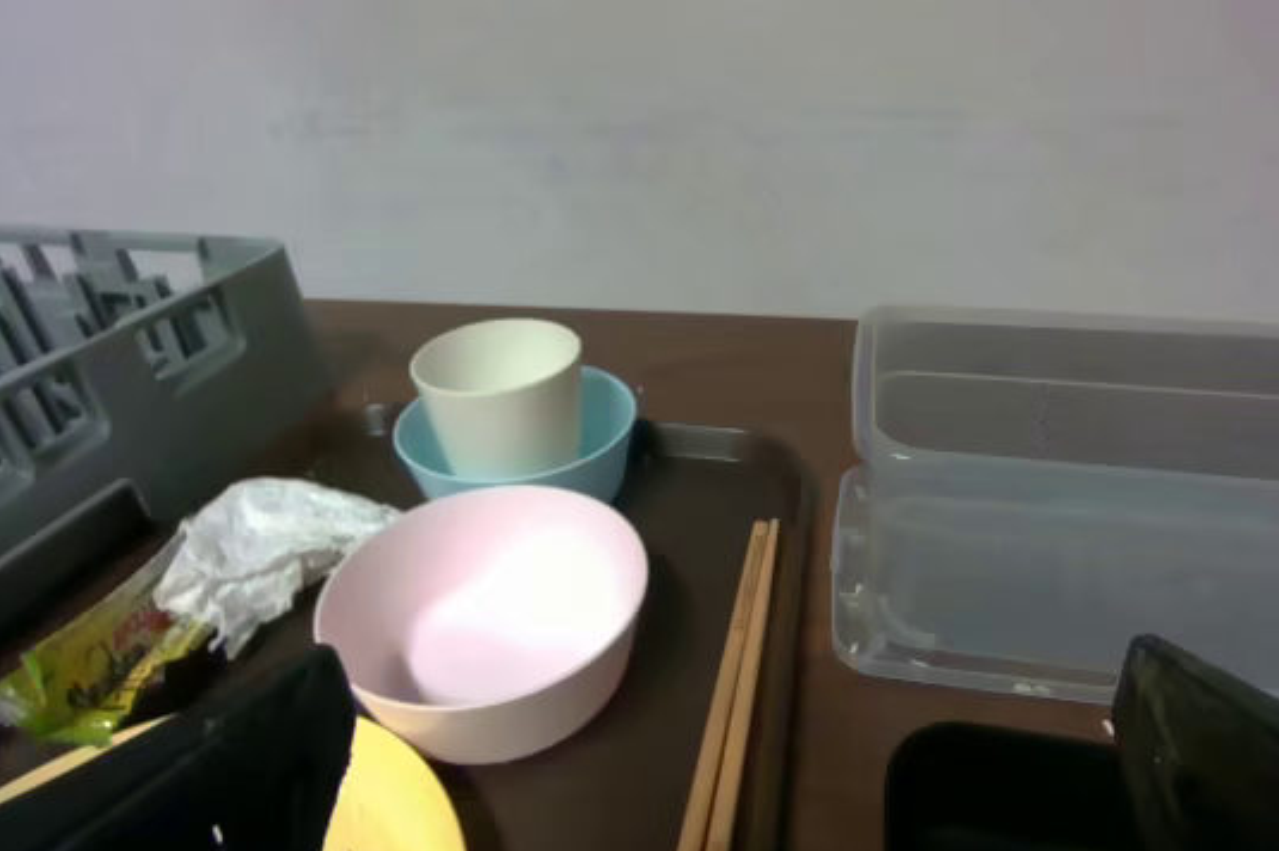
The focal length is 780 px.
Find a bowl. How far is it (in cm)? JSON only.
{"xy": [476, 608], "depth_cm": 33.1}
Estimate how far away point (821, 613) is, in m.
0.332
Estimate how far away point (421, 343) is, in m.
0.583
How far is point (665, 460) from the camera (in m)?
0.440
